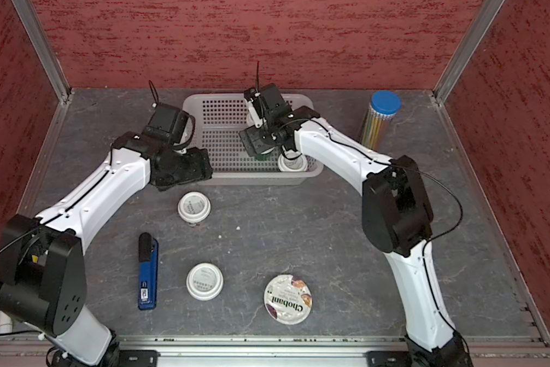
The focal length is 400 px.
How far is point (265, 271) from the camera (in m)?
0.884
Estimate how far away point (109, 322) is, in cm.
81.9
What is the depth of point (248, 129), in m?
0.916
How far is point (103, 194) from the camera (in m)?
0.527
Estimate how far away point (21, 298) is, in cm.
45.7
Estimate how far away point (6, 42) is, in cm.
97.5
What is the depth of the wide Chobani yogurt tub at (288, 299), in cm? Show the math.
Edge pixels: (263, 299), (312, 299)
Physical size ≈ 9.8 cm
Size in the image = 312 - 263 = 49 px
Depth = focal length × physical size / size in the image = 400 × 9.8 / 49 = 80.0 cm
